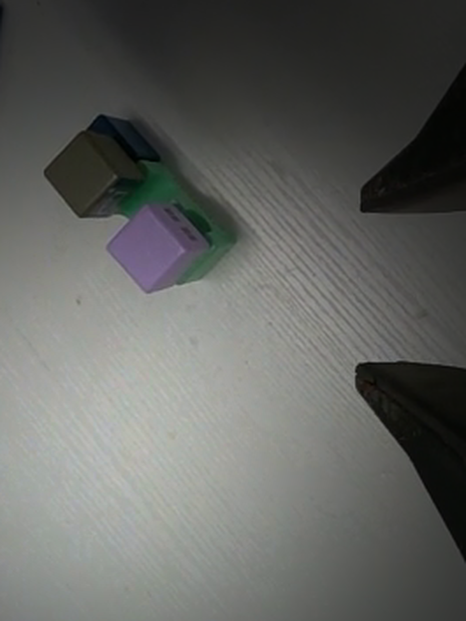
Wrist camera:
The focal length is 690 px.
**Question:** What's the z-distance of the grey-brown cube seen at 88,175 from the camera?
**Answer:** Around 317 millimeters

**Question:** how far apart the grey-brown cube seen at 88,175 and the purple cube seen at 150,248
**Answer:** Around 45 millimeters

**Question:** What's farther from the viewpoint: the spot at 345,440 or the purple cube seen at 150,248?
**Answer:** The spot at 345,440

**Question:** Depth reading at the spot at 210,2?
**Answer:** Around 347 millimeters

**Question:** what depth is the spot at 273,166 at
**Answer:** Around 350 millimeters

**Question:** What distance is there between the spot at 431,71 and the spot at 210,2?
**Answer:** Around 119 millimeters

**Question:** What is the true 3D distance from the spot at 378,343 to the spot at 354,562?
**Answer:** Around 118 millimeters

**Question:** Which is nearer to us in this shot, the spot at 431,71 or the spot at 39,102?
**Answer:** The spot at 431,71

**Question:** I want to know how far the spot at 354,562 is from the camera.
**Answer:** Around 368 millimeters

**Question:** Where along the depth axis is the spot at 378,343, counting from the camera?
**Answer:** Around 346 millimeters

